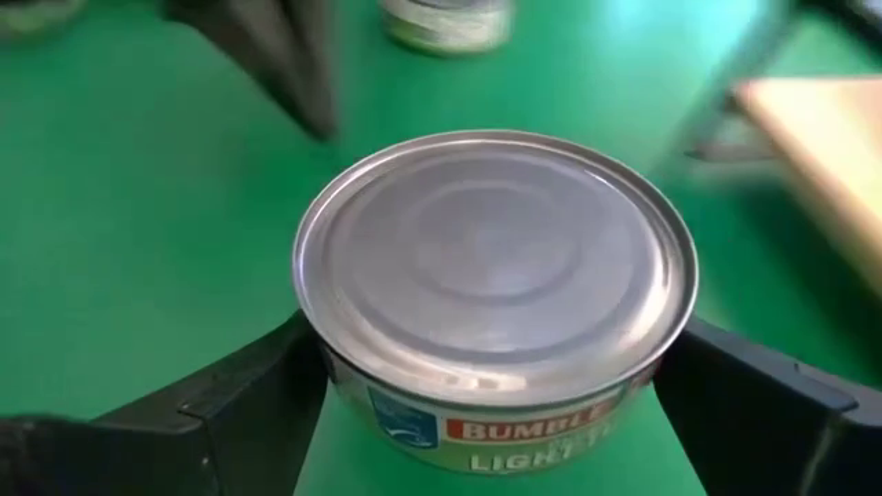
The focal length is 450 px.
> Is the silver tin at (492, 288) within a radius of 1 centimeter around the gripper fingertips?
no
